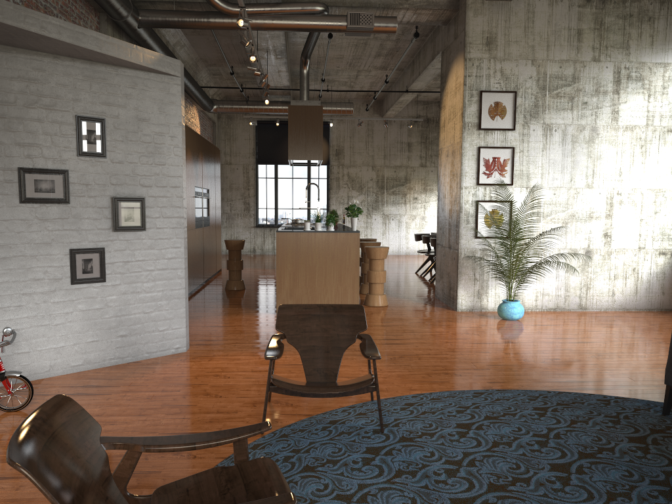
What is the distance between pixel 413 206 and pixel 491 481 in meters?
17.2

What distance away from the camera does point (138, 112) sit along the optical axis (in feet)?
19.1

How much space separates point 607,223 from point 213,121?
43.7 feet

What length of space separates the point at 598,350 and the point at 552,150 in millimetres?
3608

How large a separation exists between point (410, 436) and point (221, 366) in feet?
8.02

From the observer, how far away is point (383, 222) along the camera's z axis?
792 inches

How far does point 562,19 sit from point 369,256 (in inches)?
182

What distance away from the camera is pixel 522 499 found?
3.21m

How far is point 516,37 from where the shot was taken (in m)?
8.73

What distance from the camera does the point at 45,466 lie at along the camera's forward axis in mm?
2038

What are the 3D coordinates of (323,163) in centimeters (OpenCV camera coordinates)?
(-43, -364, 1966)

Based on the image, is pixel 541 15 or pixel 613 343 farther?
pixel 541 15

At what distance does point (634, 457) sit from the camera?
3770 millimetres

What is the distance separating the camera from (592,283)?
921cm

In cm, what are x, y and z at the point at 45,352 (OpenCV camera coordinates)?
(-269, 75, 539)

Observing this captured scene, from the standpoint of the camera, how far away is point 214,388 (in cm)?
513

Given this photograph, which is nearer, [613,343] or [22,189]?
[22,189]

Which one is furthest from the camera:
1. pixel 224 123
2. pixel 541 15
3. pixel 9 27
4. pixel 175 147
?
pixel 224 123

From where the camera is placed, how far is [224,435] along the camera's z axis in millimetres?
2678

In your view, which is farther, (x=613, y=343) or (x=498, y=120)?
(x=498, y=120)

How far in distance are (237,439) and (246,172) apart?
17684 mm

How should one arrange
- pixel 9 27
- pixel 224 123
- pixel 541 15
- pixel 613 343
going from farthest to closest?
pixel 224 123 > pixel 541 15 > pixel 613 343 > pixel 9 27

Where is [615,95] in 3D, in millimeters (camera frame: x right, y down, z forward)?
(4277, -2685, 8910)
